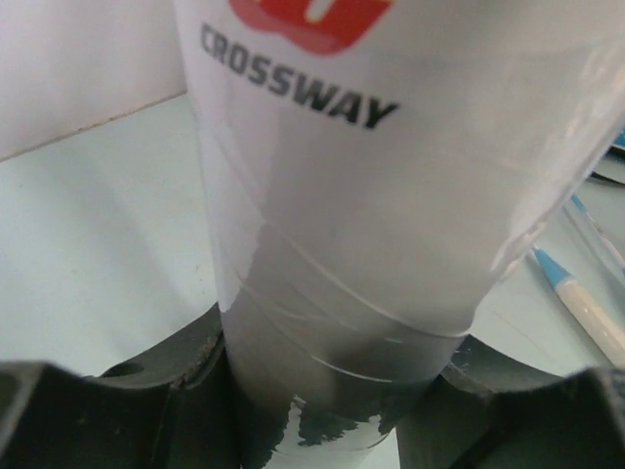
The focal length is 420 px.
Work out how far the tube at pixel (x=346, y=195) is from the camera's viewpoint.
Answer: 0.053 meters
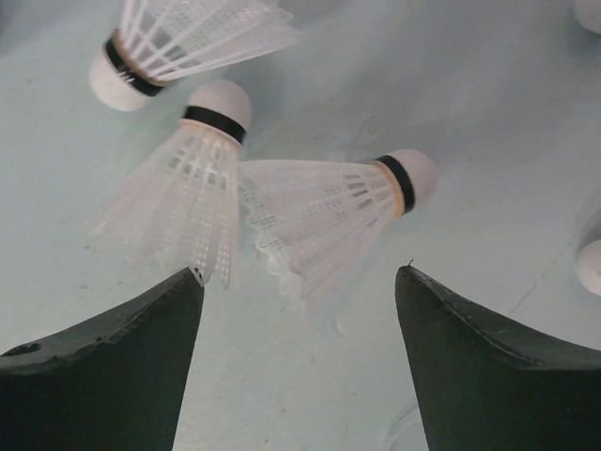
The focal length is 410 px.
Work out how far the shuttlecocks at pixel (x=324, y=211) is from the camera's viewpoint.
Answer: 0.154 meters
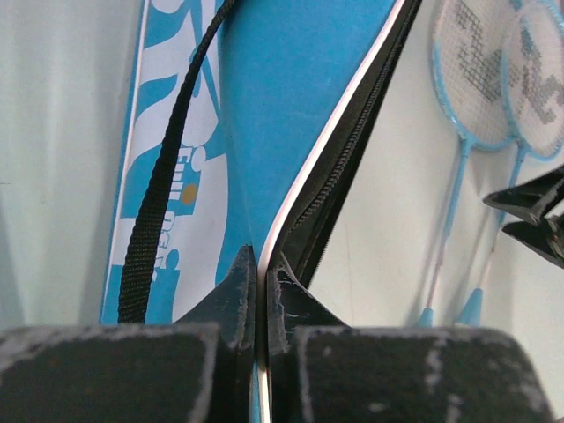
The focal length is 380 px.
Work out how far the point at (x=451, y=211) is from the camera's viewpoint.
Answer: 0.447 meters
